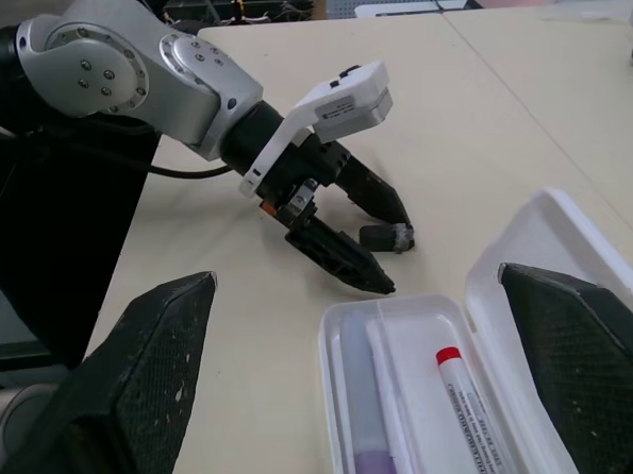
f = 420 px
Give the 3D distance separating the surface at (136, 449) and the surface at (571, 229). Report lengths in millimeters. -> Roughly 193 mm
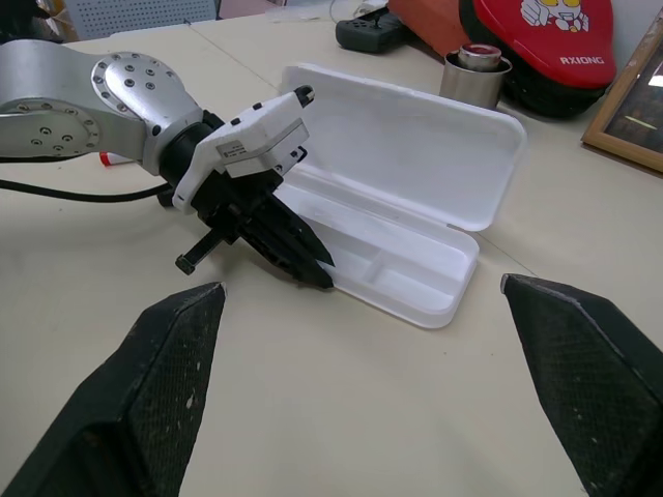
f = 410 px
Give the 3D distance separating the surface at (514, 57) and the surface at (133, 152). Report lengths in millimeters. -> Roughly 459 mm
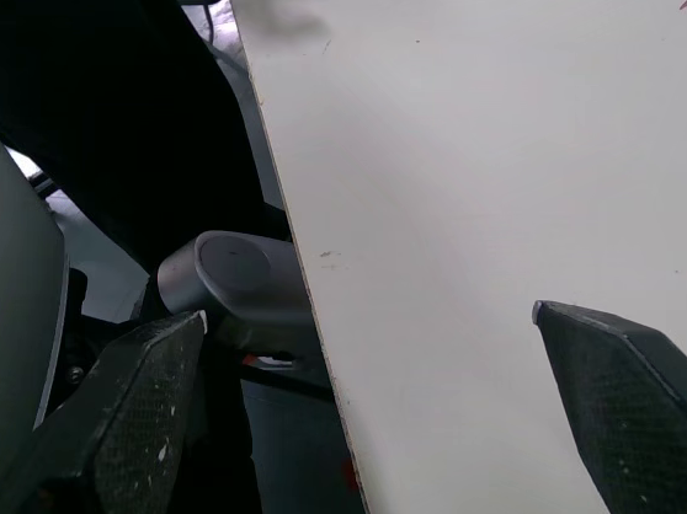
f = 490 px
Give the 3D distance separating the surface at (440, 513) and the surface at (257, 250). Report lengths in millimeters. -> Roughly 328 mm
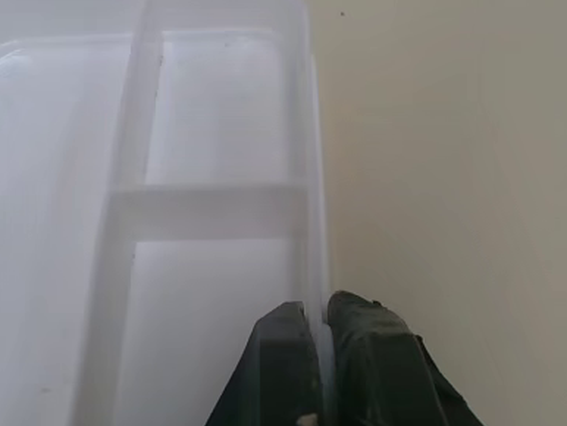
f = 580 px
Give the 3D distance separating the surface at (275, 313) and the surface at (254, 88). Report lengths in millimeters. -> Roughly 72 mm
